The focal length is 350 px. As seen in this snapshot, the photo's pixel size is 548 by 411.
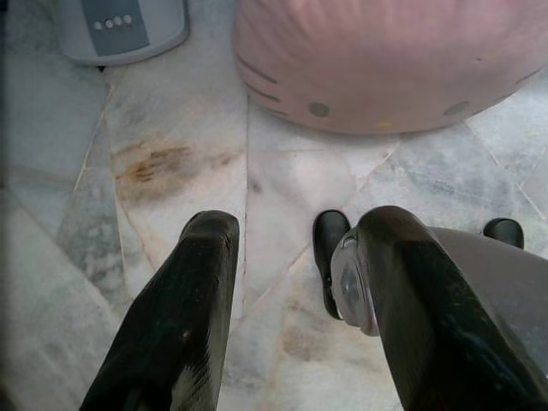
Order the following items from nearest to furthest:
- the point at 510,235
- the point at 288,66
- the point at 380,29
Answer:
the point at 380,29, the point at 288,66, the point at 510,235

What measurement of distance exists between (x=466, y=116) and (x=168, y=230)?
537 mm

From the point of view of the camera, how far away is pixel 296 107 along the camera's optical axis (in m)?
0.504

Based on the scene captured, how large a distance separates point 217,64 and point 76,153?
31.5cm

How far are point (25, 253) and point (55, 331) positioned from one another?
16.1 centimetres

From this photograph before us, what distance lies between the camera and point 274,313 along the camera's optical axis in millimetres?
633

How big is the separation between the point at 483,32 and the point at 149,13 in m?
0.528

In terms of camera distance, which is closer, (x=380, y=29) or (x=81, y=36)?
(x=380, y=29)

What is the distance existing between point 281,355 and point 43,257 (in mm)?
487

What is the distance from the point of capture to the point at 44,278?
25.93 inches

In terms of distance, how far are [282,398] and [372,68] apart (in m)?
0.573

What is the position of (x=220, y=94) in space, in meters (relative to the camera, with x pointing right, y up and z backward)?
(-0.106, 0.205, -0.637)

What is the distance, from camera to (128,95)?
0.649 metres

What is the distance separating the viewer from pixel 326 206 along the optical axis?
0.626 metres

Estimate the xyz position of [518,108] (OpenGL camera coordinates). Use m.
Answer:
(0.420, 0.172, -0.605)

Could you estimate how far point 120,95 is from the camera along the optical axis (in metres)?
0.650

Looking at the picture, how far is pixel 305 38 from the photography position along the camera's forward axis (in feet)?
1.193

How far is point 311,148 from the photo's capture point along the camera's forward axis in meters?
0.625

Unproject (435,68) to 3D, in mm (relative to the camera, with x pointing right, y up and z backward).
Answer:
(171, 149, -375)

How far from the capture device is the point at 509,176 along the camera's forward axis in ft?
1.993

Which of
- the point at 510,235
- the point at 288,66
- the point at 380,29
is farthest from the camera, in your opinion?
the point at 510,235

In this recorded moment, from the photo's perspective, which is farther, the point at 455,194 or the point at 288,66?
the point at 455,194

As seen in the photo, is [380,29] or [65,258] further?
[65,258]
